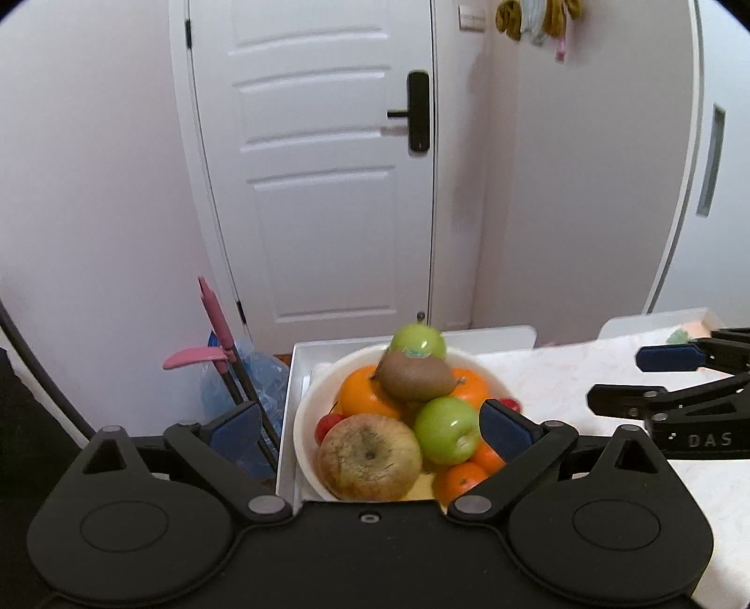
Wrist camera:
How long does the fuzzy brown kiwi near (x=407, y=379) measure from end to end? (Unit: cm)
Answer:
about 6.2 centimeters
How wide is the fuzzy brown kiwi near (x=407, y=379), so I know how far to open the claw? (Unit: cm)
Answer:
about 3.3 centimeters
